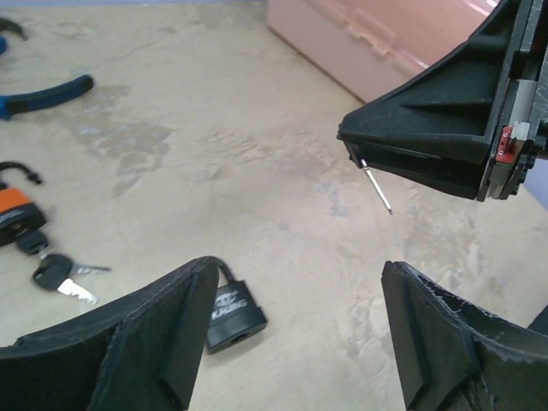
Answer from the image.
Operator: If each half of the frame held a separate inventory, which half's inventory, left or right, would contain the padlock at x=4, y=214?
A) left
B) right
Robot: A
Operator: The padlock gets reached by a sideways scan starting at the image centre if the scan goes which way, right or left?
A) right
B) left
Robot: B
